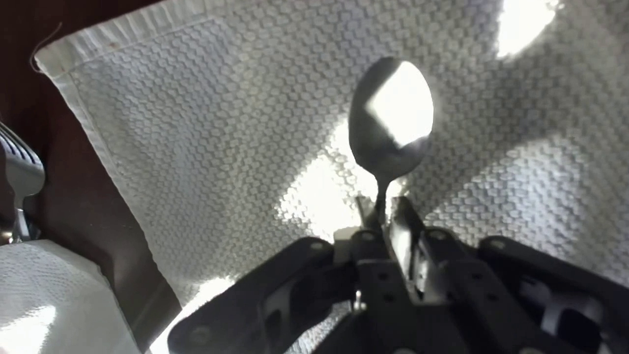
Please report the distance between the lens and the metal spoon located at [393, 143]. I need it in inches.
5.5 inches.
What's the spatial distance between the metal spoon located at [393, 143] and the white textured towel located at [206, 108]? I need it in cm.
9.0 centimetres.
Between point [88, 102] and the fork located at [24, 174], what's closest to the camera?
Point [88, 102].
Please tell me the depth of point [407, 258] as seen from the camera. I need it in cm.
14.2 centimetres.
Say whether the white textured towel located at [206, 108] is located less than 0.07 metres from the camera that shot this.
No.
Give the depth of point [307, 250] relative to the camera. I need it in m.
0.116 metres.
